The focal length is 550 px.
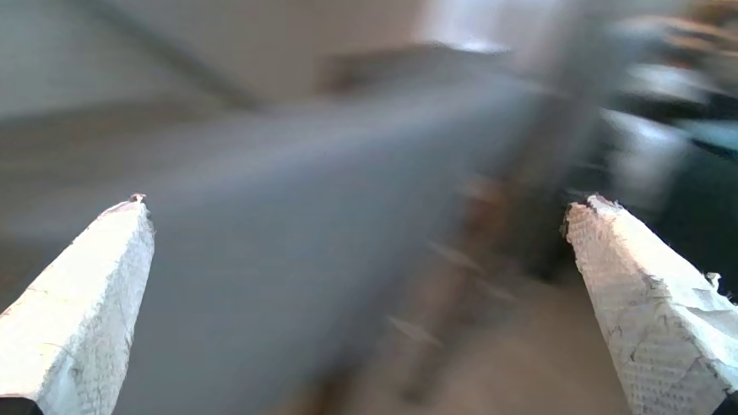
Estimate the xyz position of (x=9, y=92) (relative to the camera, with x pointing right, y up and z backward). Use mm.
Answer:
(-1143, 368, -1650)

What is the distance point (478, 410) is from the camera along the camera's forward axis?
1.242 meters

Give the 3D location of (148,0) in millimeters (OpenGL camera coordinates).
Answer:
(-833, 778, -2029)

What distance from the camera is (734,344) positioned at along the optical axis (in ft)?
0.298

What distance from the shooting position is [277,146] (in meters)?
0.222

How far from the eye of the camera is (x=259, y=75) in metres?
1.826

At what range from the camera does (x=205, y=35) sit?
75.27 inches

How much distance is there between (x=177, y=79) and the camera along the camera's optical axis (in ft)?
6.834

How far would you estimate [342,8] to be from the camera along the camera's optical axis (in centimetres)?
157.1

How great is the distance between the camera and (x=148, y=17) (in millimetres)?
2060

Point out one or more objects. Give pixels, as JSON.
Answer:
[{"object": "grey backrest", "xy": [297, 273]}]
